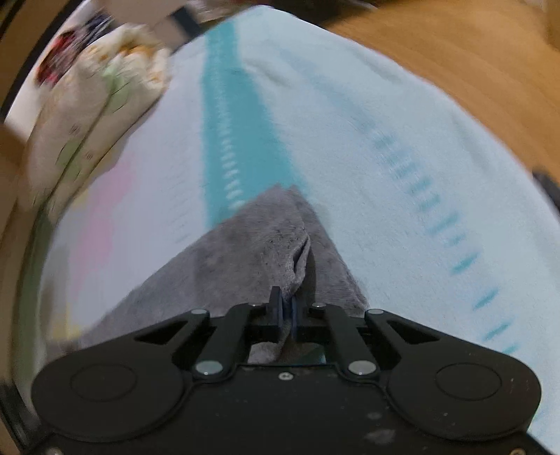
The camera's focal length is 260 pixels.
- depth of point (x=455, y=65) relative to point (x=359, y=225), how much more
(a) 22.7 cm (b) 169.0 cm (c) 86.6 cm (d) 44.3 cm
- d
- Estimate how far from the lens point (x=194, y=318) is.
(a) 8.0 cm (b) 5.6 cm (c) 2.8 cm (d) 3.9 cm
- a
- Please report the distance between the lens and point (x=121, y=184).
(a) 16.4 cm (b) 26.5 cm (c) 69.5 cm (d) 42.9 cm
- d
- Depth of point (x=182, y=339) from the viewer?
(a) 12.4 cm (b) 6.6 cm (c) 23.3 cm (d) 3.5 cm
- b
